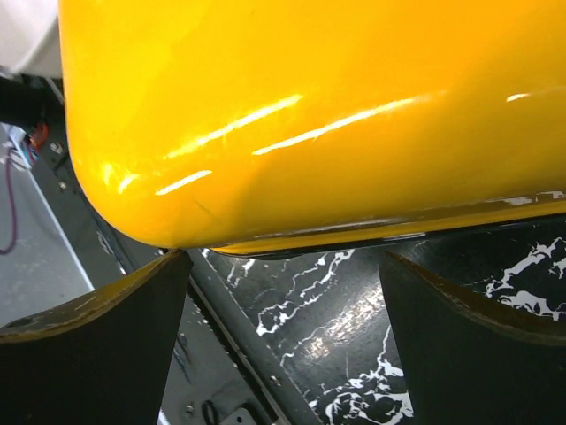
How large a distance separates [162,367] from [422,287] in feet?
0.294

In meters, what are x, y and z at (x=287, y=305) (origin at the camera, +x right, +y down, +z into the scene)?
(0.001, 0.088, 0.343)

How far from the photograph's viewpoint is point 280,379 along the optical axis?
1.129 ft

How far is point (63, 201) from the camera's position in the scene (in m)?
0.491

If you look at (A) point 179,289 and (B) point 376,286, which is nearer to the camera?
(A) point 179,289

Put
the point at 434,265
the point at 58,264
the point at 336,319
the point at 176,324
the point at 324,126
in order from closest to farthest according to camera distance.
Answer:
the point at 324,126 < the point at 176,324 < the point at 434,265 < the point at 336,319 < the point at 58,264

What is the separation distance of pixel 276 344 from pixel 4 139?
56.5 centimetres

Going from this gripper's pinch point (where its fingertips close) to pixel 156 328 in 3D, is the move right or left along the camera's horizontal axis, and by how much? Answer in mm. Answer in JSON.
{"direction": "left", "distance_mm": 41}

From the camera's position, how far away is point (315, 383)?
0.328 m

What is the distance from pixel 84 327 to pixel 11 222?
2.025 ft

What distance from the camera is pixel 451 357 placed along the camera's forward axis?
86 mm

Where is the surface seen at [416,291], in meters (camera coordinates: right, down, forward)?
(0.041, 0.024, 0.108)

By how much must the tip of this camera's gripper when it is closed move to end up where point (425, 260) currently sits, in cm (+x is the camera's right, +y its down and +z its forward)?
(12.0, 1.8, 14.3)

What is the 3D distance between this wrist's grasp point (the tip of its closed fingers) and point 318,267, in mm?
187

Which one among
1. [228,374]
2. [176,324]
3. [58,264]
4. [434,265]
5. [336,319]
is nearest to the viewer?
[176,324]

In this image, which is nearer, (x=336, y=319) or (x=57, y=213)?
(x=336, y=319)

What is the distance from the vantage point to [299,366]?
13.20 inches

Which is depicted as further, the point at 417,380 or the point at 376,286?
the point at 376,286

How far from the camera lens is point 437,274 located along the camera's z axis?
0.945ft

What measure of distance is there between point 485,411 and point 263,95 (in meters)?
0.091

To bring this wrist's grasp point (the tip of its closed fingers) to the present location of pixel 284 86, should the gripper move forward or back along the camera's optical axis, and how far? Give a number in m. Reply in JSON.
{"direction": "back", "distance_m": 0.058}

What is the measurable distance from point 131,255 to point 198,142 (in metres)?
0.380

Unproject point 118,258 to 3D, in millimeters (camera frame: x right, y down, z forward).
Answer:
(-215, 54, 440)

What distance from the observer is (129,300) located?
95 mm

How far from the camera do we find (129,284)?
0.341 ft

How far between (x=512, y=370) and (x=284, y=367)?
0.308 m

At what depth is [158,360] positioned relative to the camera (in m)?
0.115
